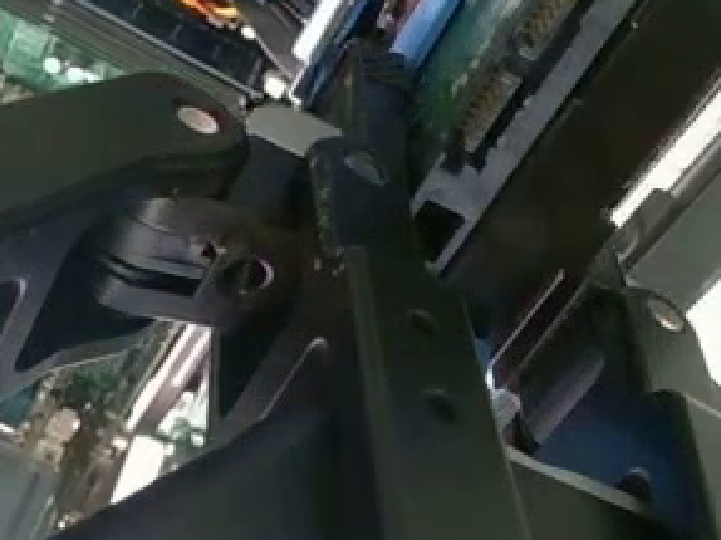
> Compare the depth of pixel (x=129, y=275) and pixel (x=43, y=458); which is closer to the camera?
pixel (x=129, y=275)
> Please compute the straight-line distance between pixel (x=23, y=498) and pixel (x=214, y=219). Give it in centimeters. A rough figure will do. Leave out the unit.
37
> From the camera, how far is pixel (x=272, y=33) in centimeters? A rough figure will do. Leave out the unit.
29
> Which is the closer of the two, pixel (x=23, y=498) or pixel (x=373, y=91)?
pixel (x=373, y=91)
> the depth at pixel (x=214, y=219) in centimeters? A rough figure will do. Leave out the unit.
11
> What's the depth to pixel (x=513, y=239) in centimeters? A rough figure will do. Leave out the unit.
12
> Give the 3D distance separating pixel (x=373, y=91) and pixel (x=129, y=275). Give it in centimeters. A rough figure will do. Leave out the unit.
5
